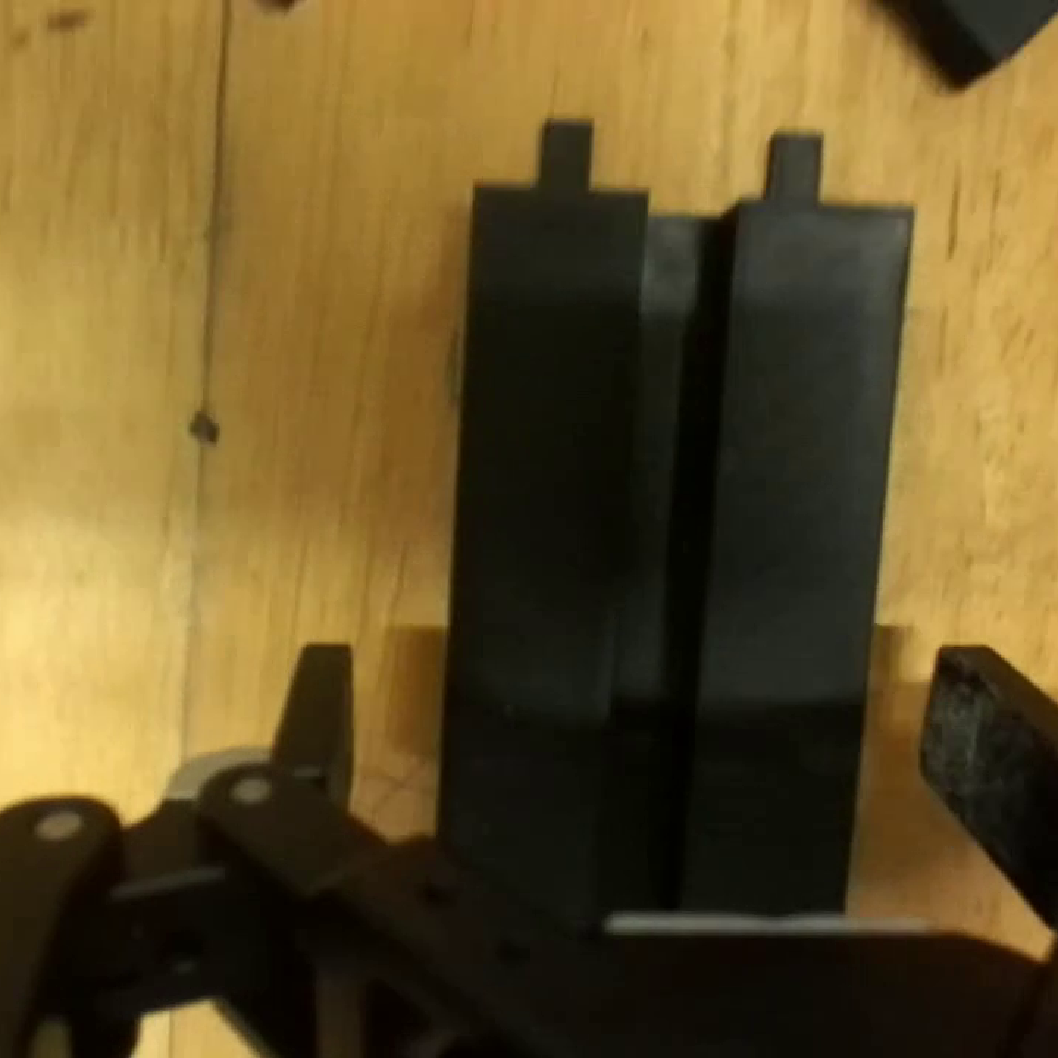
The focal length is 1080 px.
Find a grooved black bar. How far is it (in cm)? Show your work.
Location: (819, 269)
Edges: (714, 525), (879, 539)
Span in the image = sqrt((879 - 714)^2 + (539 - 525)^2) = 166 px
True span ≈ 2.4 cm
Depth = focal length * true span / span in the image = 1080 * 2.4 / 166 = 15.6 cm
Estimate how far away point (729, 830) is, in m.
0.16
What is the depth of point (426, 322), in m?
0.17
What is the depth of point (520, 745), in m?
0.15
